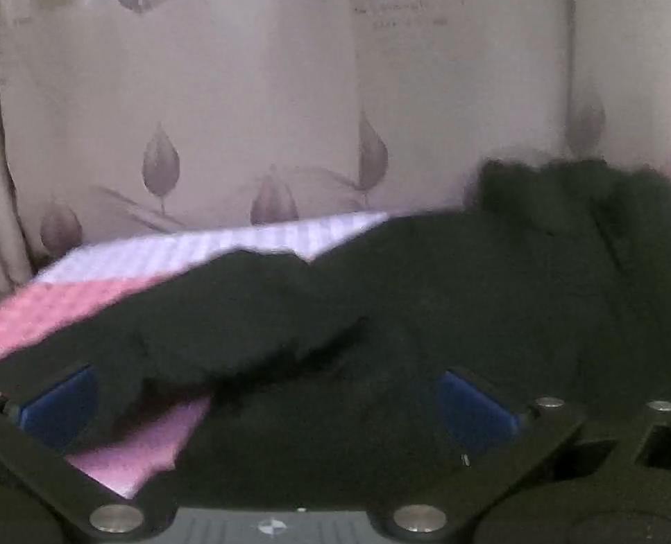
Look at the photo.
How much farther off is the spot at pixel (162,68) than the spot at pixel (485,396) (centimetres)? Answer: 42.1
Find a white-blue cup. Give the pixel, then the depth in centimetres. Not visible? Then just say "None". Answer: None
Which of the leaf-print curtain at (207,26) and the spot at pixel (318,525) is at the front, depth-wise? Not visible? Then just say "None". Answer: spot at pixel (318,525)
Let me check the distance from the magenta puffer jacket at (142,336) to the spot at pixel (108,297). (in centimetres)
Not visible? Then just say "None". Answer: None
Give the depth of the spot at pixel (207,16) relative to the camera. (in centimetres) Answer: 51.1
